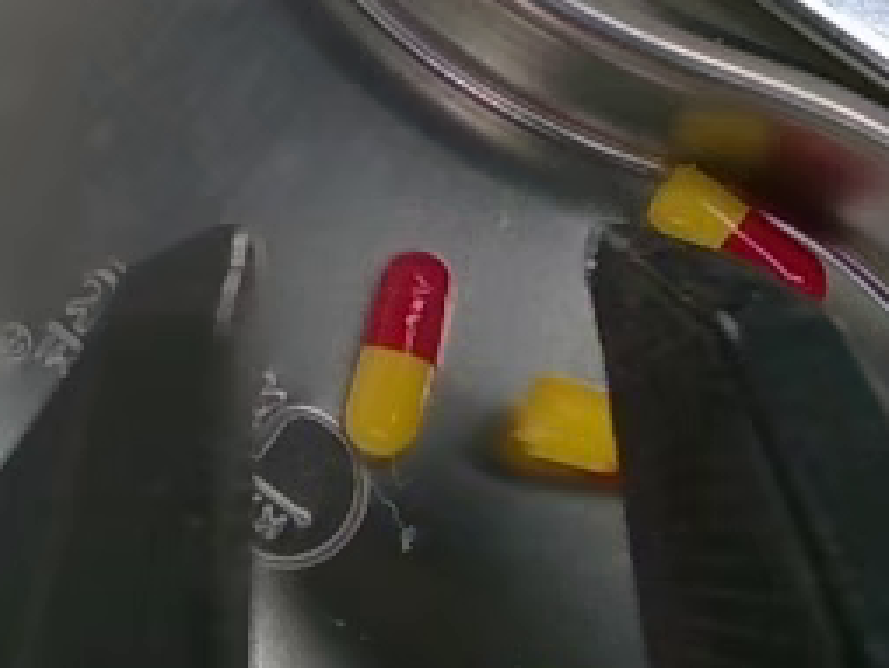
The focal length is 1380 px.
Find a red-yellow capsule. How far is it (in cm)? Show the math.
Location: (698, 208)
Edges: (658, 189), (824, 272)
Size in the image = sqrt((824 - 658)**2 + (272 - 189)**2) = 186 px
True size ~ 1.7 cm
Distance = focal length * true size / size in the image = 1380 * 1.7 / 186 = 12.6 cm
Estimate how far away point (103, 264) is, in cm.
14.3
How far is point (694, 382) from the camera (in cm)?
8.0
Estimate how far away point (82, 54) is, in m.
0.150
